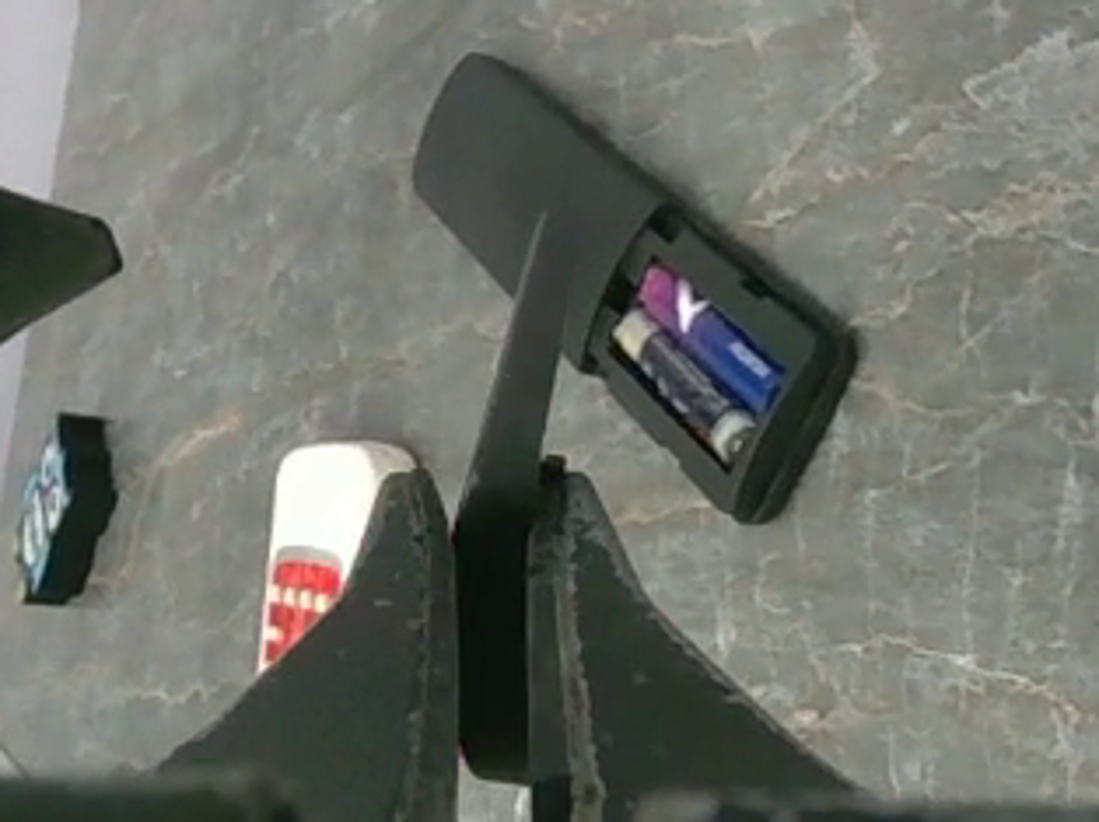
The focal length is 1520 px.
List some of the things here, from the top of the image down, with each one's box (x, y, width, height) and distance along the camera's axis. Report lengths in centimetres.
1. purple battery: [637, 266, 147, 150]; 27.4 cm
2. small black box: [18, 413, 98, 192]; 56.9 cm

